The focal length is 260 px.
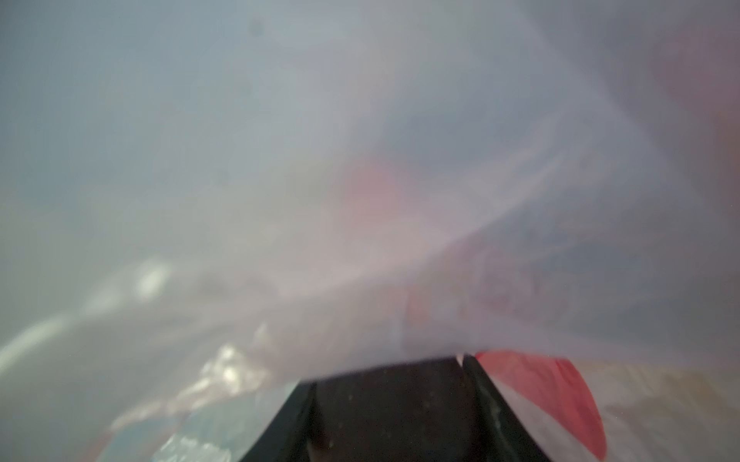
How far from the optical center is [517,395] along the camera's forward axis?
125 mm

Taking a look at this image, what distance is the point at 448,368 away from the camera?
3.13 inches

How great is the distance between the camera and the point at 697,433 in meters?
0.103

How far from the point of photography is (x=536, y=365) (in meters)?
0.129

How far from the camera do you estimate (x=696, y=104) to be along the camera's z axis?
4.84 inches

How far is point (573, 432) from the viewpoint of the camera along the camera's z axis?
0.368ft

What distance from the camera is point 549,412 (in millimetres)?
118

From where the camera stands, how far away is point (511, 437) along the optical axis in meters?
0.061
